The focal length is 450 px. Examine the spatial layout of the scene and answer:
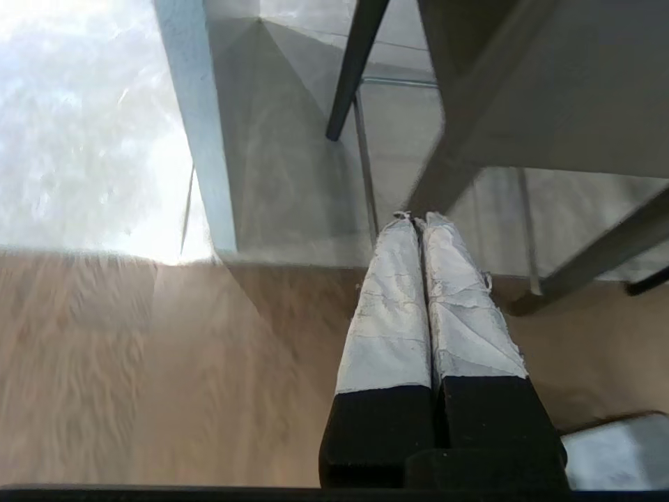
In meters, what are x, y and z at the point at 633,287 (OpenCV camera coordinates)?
(0.664, 0.081, 0.952)

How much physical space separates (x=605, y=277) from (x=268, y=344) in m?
0.75

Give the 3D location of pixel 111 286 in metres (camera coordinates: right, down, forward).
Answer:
(-0.375, 0.060, 0.803)

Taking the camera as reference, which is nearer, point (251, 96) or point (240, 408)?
point (240, 408)

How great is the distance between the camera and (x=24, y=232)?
2.671 feet

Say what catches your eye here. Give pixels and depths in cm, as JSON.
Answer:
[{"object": "grey stool", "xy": [626, 84], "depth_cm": 29.3}]

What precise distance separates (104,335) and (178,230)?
0.21 meters

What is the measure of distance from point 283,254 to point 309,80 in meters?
0.42

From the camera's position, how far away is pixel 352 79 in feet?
2.64

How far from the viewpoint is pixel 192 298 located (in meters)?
0.82

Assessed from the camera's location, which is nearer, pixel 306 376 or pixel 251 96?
pixel 306 376

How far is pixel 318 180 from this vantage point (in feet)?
3.08

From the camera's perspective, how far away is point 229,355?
79.5 centimetres

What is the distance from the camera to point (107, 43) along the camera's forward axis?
977 mm

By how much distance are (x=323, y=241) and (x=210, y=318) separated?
0.25m

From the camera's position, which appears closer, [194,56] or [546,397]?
[194,56]

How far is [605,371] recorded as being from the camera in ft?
2.93

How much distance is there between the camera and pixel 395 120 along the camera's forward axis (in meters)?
1.03
